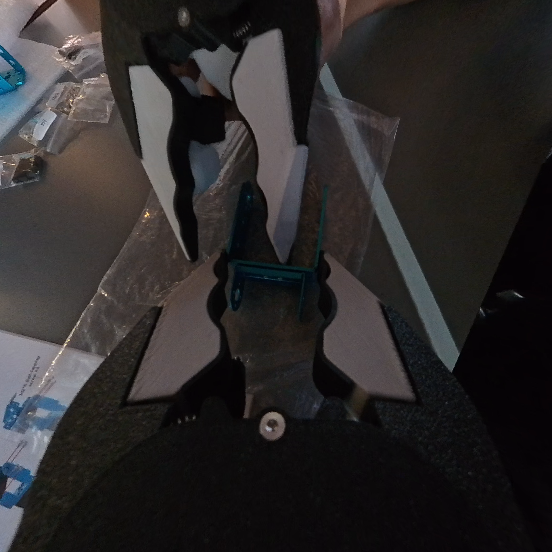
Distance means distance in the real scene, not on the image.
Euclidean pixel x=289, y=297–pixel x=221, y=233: 71 mm.
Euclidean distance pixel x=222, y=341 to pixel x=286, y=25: 119 mm.
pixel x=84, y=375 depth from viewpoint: 157 mm.
